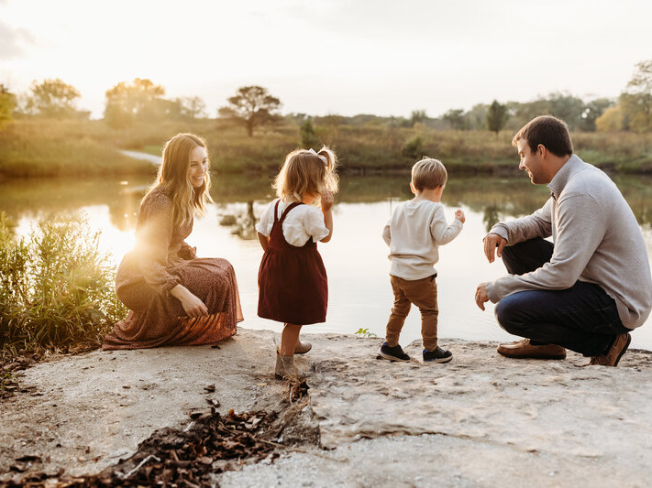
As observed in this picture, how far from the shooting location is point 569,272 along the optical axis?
10.0 feet

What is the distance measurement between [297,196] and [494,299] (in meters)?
1.29

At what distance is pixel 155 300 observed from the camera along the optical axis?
12.0 feet

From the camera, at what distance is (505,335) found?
5179 millimetres

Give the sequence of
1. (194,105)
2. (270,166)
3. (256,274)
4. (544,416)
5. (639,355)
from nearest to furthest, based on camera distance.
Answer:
(544,416), (639,355), (256,274), (270,166), (194,105)

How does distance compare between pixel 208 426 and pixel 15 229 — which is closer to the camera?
pixel 208 426

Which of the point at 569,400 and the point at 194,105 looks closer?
the point at 569,400

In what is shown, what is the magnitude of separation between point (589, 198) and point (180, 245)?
8.45 ft

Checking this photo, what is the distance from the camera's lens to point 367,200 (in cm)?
1780

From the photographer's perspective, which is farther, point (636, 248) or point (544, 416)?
point (636, 248)

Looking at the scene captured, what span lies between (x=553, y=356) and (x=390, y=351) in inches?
38.4

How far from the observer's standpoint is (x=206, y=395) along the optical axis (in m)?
2.90

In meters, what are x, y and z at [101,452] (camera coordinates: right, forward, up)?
(-0.90, 2.29, -0.84)

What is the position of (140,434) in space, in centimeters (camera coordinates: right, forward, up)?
(-79, 244, -82)

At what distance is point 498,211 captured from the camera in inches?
578

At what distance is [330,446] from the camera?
218 centimetres

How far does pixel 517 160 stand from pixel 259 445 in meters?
31.4

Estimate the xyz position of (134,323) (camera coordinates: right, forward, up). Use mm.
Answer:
(-1260, 3749, -524)

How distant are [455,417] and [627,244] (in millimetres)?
1466

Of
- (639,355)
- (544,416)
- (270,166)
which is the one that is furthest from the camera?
(270,166)

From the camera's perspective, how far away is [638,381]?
277 centimetres

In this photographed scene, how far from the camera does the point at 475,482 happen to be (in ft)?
6.13

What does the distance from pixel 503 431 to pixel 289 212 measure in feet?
5.33
